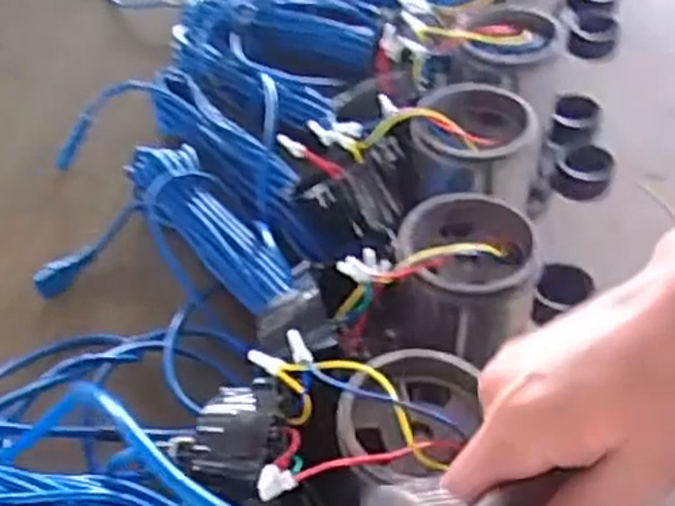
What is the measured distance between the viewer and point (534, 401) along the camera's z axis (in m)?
0.31

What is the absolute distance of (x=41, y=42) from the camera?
113.5 centimetres

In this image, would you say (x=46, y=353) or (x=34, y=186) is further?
(x=34, y=186)

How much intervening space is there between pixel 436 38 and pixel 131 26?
1.792 feet

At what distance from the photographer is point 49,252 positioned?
0.84 meters

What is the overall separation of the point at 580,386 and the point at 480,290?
226mm

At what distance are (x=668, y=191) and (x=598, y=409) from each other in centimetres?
208.1

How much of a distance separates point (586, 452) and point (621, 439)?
0.042 feet

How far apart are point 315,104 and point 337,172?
0.891 ft

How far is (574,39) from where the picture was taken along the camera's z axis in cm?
104.8

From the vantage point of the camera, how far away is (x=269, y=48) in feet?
3.40

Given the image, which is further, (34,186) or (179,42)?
(179,42)

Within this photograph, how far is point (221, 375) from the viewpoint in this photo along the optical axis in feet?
2.37

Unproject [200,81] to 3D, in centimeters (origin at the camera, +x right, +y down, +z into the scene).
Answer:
(-15.8, -19.8, 99.5)

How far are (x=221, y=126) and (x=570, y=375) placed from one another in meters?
0.64

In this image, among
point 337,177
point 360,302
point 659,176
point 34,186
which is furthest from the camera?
point 659,176

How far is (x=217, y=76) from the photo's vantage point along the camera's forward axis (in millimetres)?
1002

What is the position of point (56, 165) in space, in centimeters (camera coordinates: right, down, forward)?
(-30.0, -9.3, 91.0)

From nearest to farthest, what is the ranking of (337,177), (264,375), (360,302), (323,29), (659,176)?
(264,375), (360,302), (337,177), (323,29), (659,176)

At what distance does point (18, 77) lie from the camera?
1.11 meters

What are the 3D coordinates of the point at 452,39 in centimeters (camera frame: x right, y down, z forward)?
(9.8, -18.3, 74.5)

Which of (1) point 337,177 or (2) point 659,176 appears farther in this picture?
(2) point 659,176

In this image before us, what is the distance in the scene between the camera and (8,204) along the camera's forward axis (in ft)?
2.83
